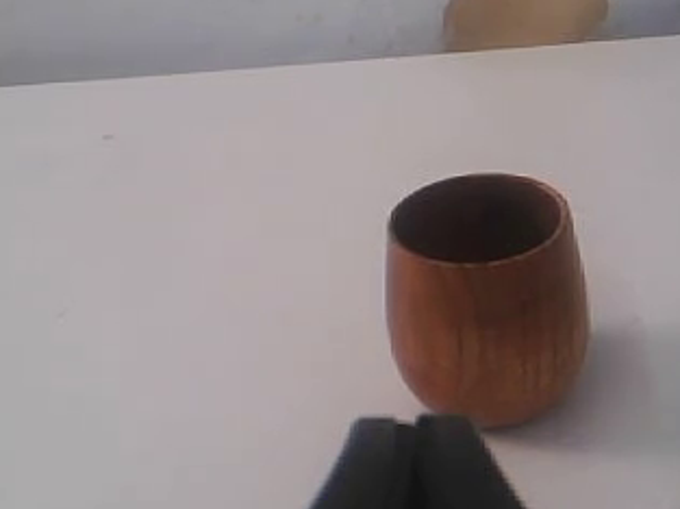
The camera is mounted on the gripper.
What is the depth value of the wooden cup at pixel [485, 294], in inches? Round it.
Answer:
about 14 in
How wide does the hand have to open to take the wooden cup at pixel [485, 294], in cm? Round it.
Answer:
about 7 cm
